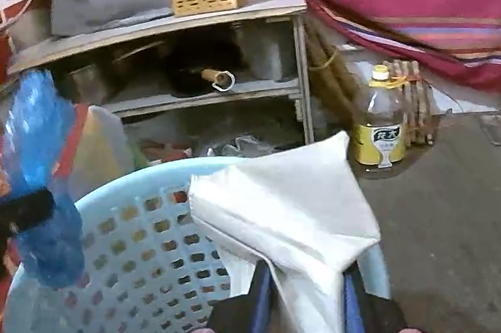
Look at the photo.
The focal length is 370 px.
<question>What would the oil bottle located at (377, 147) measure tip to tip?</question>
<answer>32cm</answer>
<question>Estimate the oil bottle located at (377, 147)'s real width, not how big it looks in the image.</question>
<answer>14cm</answer>
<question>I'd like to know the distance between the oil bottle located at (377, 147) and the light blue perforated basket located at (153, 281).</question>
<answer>83cm</answer>
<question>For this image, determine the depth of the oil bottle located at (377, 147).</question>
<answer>105cm</answer>
